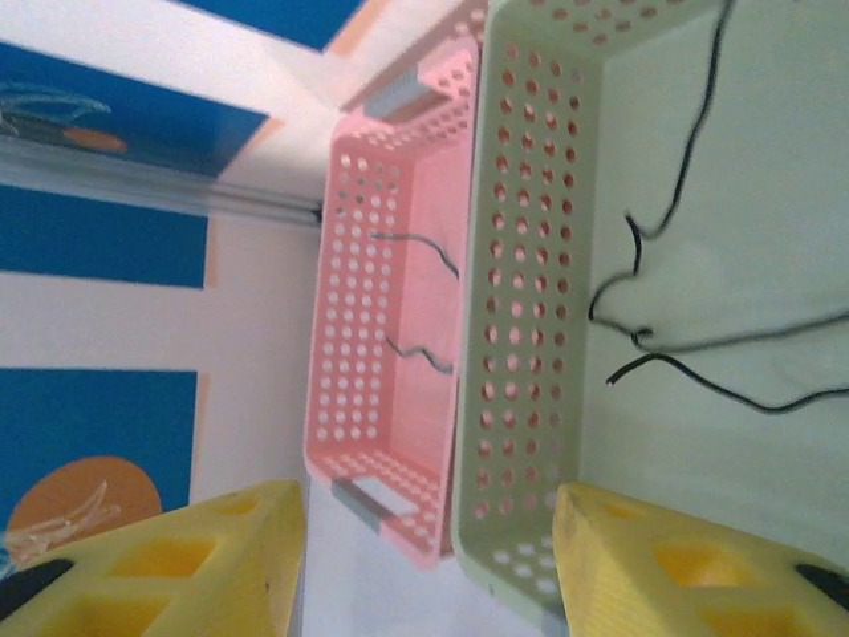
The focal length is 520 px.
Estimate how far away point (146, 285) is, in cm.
65.9
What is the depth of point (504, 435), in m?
0.27
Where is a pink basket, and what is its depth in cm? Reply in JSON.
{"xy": [378, 441], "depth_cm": 47.3}
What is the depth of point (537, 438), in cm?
28.4
